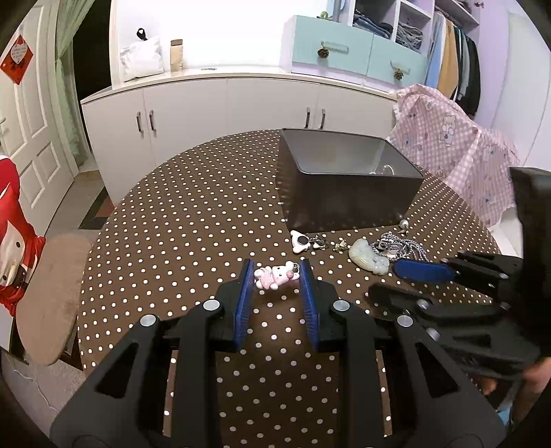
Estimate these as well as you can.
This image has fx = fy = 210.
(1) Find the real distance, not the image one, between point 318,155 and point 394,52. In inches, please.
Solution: 39.3
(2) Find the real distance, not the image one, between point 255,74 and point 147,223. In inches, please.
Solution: 29.9
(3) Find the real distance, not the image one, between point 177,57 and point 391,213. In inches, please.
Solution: 48.8
